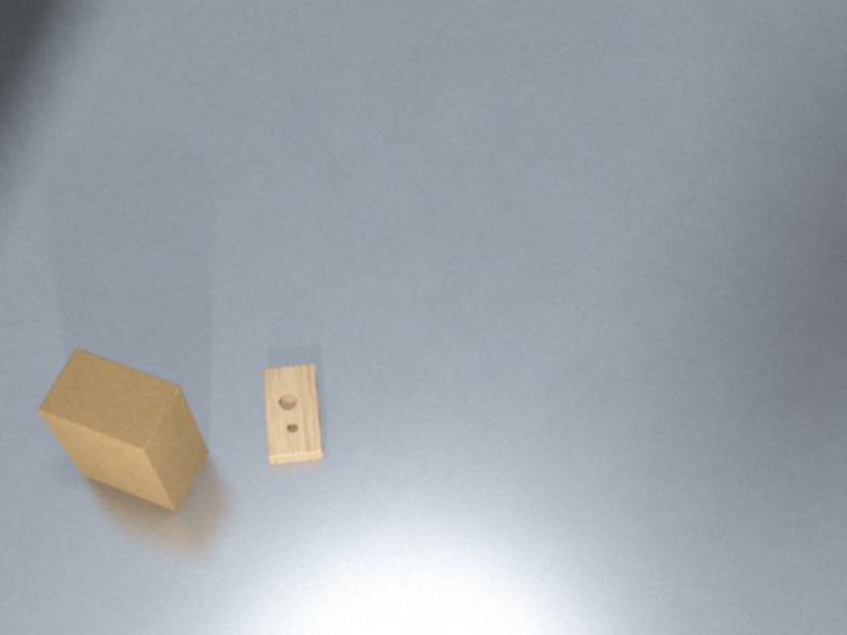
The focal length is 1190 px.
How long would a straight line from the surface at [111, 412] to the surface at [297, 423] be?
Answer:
158 millimeters
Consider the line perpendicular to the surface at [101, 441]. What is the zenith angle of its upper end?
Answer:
89°
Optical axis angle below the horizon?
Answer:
60°
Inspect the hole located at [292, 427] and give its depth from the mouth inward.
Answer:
7 millimeters
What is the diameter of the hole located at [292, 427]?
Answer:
8 millimeters
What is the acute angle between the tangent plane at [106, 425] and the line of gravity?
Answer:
90°
